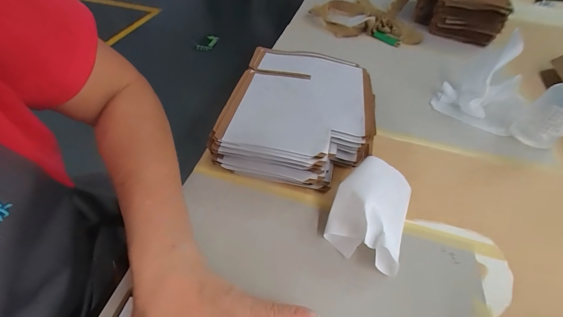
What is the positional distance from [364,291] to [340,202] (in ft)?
0.312

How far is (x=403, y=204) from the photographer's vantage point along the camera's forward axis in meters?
0.326

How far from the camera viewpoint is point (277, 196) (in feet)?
1.167

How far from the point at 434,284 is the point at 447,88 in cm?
38.1

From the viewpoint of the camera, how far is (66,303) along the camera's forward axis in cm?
26.4

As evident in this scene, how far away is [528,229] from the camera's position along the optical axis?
39.6 cm

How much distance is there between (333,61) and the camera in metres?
0.477

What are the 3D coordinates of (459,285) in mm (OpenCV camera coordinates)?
(196, 141, 300)

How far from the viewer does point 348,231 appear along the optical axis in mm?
307

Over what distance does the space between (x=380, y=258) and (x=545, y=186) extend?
12.44 inches

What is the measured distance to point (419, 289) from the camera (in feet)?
0.979

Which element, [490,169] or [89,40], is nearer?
[89,40]

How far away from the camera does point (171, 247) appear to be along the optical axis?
22.6cm

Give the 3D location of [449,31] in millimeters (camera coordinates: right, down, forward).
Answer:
(448, -339, 727)

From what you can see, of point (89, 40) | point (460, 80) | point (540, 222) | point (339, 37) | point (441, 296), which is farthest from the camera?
point (339, 37)

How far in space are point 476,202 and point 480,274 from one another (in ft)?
0.498

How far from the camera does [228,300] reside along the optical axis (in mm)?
230

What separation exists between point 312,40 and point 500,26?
46.4 cm

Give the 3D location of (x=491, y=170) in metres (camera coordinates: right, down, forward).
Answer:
(0.323, 0.019, 0.418)

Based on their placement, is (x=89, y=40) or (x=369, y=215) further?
(x=369, y=215)

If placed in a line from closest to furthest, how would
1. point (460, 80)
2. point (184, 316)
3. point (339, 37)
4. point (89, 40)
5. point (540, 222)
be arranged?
point (184, 316) → point (89, 40) → point (540, 222) → point (460, 80) → point (339, 37)

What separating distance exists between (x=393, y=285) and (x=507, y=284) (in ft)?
0.423

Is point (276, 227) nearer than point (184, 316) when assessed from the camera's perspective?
No
